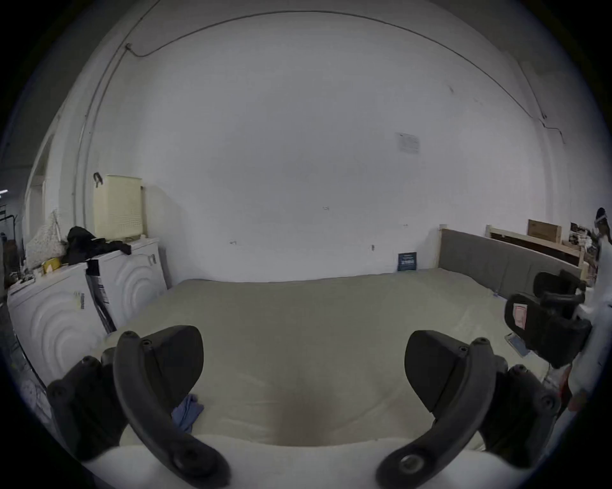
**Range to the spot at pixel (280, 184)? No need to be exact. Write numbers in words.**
One hundred thirteen centimetres.

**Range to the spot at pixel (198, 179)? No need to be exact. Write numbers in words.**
One hundred nine centimetres.

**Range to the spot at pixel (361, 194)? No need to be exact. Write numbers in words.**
One hundred sixteen centimetres.

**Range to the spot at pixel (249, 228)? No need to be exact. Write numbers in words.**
One hundred eighteen centimetres.

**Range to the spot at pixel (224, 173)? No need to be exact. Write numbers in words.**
One hundred ten centimetres.

